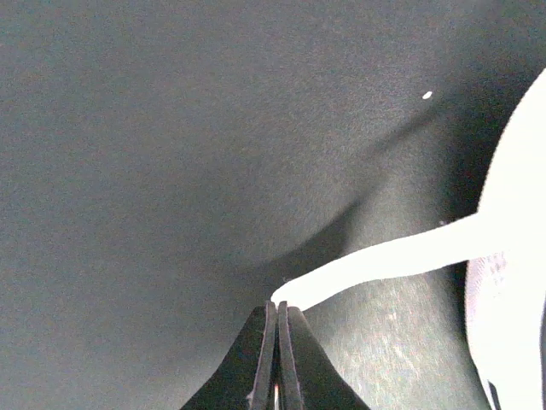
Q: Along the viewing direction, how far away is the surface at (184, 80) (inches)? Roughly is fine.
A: About 4 inches
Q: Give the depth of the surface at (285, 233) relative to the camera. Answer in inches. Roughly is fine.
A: About 4 inches
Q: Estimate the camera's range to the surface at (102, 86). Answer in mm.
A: About 98 millimeters
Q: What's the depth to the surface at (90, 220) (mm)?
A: About 103 millimeters
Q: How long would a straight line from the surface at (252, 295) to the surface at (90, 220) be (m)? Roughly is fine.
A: About 0.06 meters
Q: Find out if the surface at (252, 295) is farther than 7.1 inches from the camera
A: No
